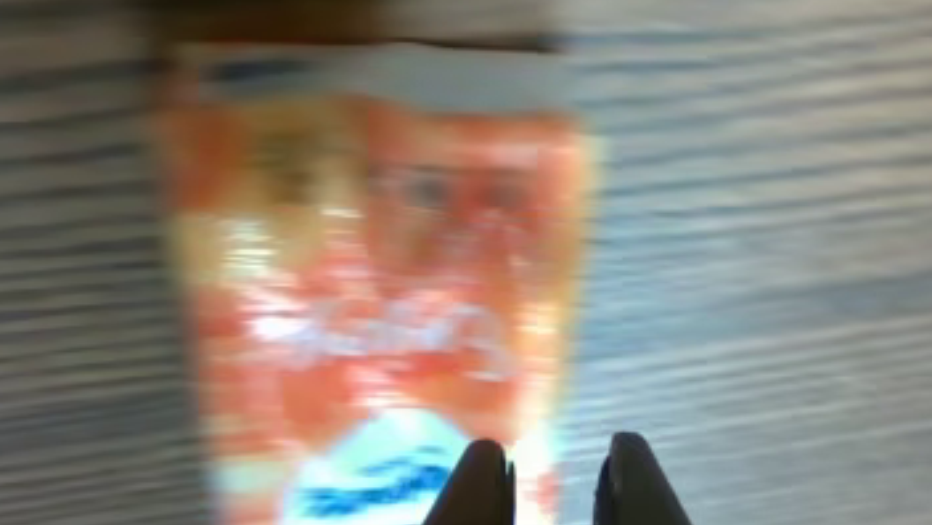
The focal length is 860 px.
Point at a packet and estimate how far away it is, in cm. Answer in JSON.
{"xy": [382, 163], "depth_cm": 12.1}
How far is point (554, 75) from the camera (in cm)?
12.5
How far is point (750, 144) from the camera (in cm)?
13.6
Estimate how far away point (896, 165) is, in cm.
14.2
